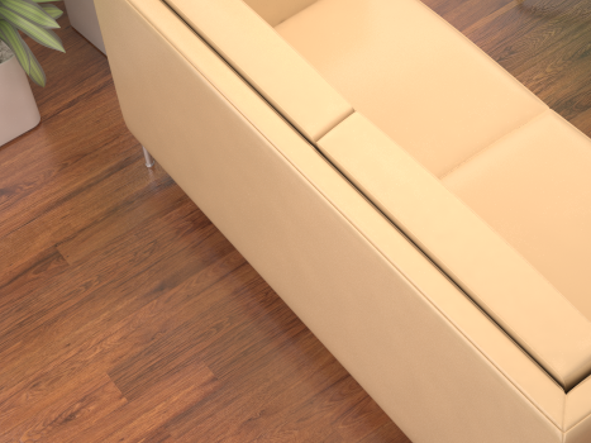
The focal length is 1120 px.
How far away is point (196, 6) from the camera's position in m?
2.85

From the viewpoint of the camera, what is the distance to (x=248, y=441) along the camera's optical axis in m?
3.00

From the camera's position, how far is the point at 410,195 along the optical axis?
243cm

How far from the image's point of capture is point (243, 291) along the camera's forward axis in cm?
332

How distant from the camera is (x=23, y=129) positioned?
375 cm

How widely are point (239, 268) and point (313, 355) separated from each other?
381 millimetres

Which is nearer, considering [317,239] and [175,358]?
[317,239]

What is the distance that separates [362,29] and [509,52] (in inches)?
28.6

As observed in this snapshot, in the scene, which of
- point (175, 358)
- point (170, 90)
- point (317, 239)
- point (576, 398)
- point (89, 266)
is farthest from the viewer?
point (89, 266)

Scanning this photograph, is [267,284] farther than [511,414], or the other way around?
[267,284]

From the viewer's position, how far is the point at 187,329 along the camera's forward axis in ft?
10.6

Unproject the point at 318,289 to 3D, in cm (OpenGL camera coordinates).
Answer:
(6, -17, -279)

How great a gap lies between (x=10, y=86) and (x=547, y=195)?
1.73 metres

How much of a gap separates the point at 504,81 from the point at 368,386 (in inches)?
37.6

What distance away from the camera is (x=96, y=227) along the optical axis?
350cm

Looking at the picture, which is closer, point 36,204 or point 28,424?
point 28,424

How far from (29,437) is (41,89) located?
1359mm

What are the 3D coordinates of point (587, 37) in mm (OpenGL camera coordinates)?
(964, 597, -3885)

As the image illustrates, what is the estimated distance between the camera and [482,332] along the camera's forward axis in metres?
2.24

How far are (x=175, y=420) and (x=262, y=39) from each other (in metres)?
1.05

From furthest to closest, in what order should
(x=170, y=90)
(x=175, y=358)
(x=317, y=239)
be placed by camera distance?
(x=175, y=358)
(x=170, y=90)
(x=317, y=239)

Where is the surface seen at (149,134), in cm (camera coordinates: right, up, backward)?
(-43, 25, -333)

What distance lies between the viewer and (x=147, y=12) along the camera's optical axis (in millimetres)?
2891
